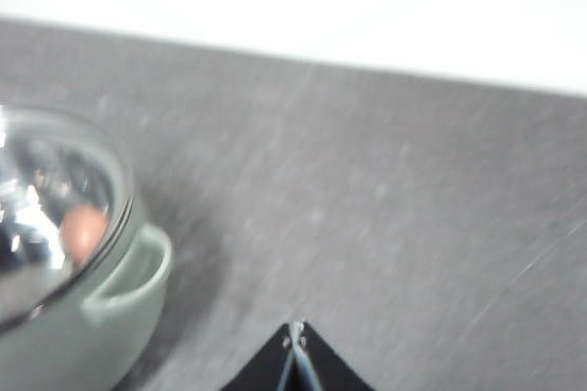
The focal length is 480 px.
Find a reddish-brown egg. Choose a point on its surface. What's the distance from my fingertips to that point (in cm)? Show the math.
Where the fingertips would meet: pixel (295, 335), depth: about 13.4 cm
Reddish-brown egg: pixel (81, 232), depth: about 39.8 cm
Forward = object depth - fingertip depth = 39.8 - 13.4 = 26.4 cm
Right of the fingertips: about -17.7 cm
Down from the fingertips: about -3.5 cm
Distance = sqrt(forward^2 + right^2 + down^2) = sqrt(26.4^2 + (-17.7)^2 + (-3.5)^2) = 32.0 cm
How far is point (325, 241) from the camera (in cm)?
50.0
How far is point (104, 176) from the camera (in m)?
0.379
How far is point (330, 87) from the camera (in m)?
0.705
